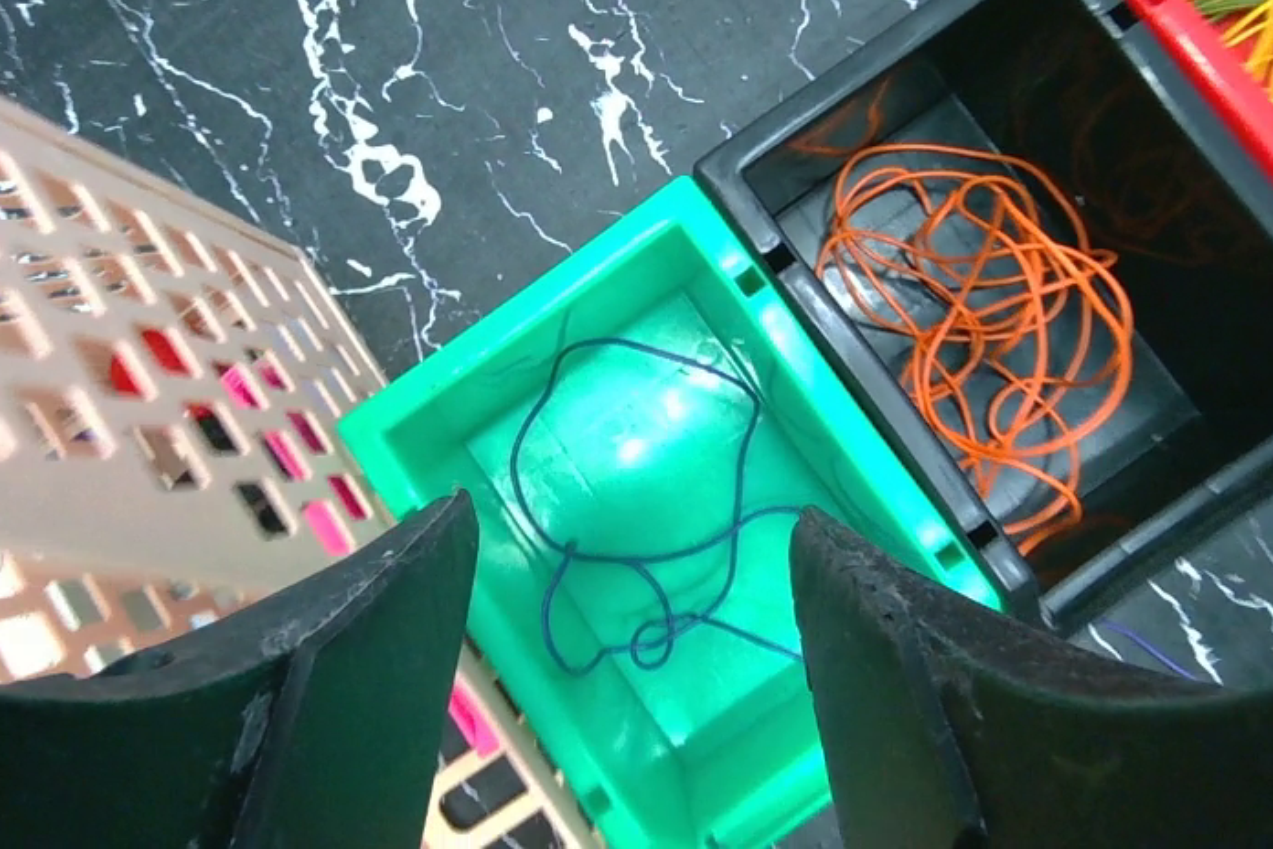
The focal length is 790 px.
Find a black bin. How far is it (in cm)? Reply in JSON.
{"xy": [1021, 70], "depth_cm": 24.5}
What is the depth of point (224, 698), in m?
0.061
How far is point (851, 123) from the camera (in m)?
0.237
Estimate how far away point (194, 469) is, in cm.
15.5
